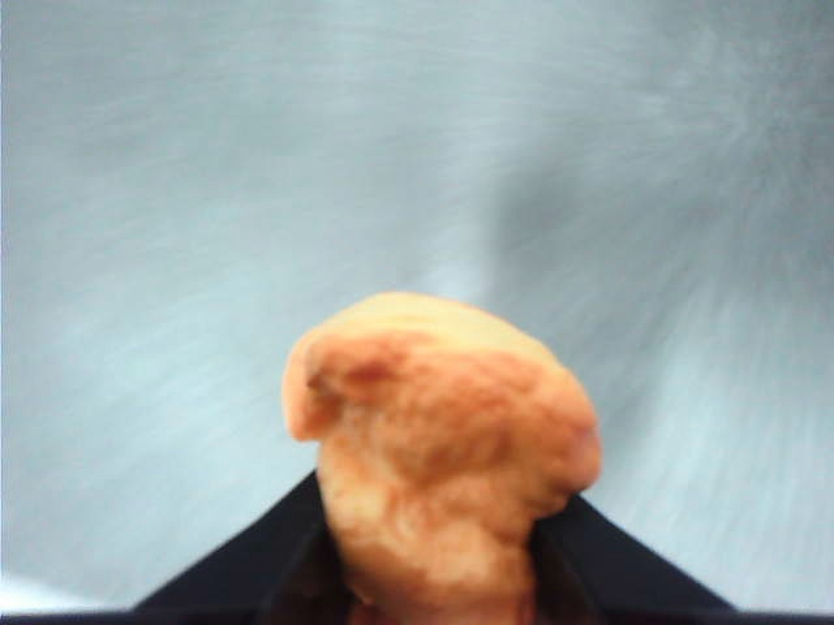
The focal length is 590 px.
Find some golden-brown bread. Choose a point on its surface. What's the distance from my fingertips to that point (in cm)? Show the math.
Where the fingertips would meet: at (432, 451), depth: about 12.3 cm
Golden-brown bread: at (445, 456), depth: about 7.9 cm
Ahead = object depth - fingertip depth = 7.9 - 12.3 = -4.4 cm
Right of the fingertips: about 0.1 cm
Down from the fingertips: about -1.0 cm
Distance = sqrt(ahead^2 + right^2 + down^2) = sqrt((-4.4)^2 + 0.1^2 + (-1.0)^2) = 4.5 cm
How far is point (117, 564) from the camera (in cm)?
22.6
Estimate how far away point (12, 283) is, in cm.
21.5
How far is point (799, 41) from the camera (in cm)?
15.6
